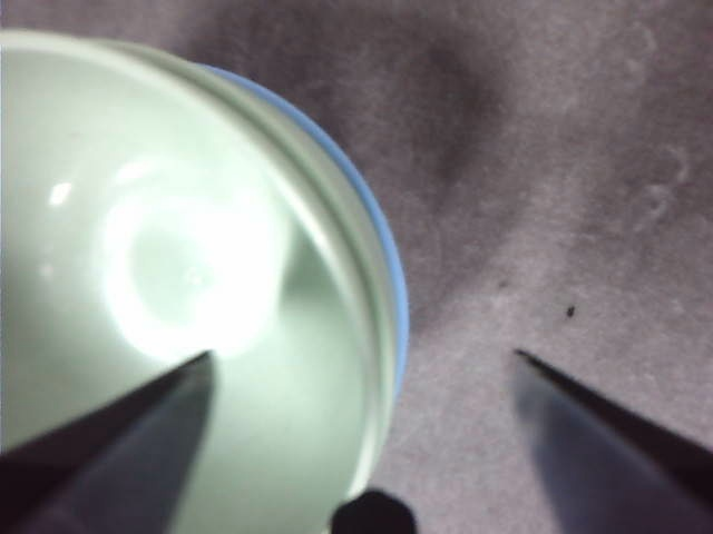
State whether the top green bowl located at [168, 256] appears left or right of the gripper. Left.
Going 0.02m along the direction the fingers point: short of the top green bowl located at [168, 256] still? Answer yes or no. Yes.
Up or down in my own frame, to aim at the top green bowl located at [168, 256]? Up.
